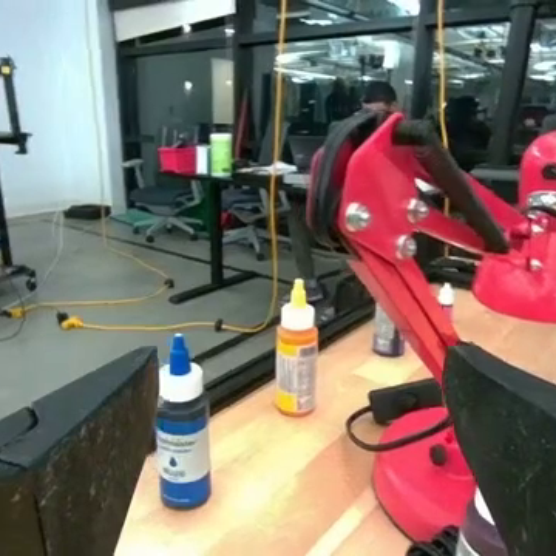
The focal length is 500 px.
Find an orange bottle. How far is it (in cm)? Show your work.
Position in the image: (294, 360)
Endpoints: (297, 278), (297, 416)
Size in pixels = 416 - 278 = 138 px
Real size: about 12.0 cm
Depth = focal length * real size / size in pixels = 500 * 12.0 / 138 = 43.5 cm
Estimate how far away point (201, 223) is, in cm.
350.3
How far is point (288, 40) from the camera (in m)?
3.501
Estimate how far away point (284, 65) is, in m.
3.479
